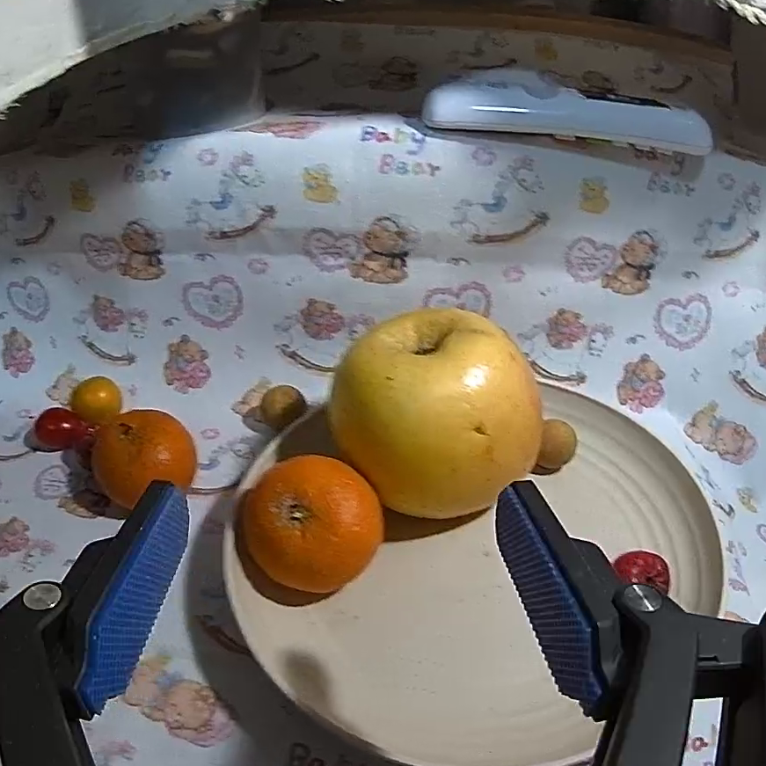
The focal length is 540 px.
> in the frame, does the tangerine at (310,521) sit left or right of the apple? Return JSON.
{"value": "left"}
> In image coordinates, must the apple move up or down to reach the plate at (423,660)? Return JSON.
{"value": "down"}
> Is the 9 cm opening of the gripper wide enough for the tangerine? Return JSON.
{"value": true}
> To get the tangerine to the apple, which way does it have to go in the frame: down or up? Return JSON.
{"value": "up"}
